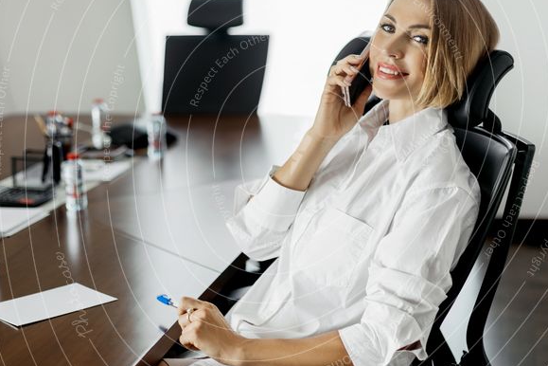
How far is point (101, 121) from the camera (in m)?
2.854
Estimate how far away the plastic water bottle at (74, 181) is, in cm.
202.7
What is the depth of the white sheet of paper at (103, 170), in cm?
246.3
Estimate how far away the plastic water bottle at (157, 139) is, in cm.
264.1
